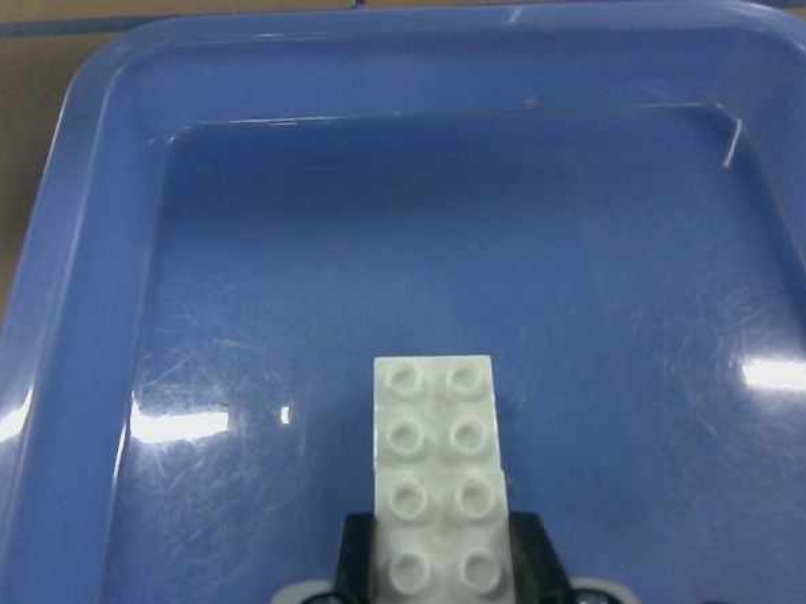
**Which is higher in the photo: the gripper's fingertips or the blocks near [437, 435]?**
The blocks near [437, 435]

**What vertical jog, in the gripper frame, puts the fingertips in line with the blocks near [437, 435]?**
1.1 inches up

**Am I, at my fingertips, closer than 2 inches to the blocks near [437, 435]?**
Yes

